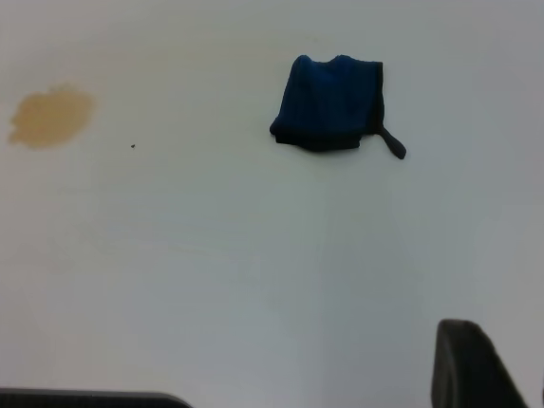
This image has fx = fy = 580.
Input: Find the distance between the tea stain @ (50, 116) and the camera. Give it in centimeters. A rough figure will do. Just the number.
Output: 61
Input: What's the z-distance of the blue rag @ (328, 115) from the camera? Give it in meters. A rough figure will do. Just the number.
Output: 0.59
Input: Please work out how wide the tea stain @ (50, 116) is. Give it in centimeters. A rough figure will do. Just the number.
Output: 9
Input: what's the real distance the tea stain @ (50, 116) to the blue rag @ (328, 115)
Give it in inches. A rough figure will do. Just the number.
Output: 11
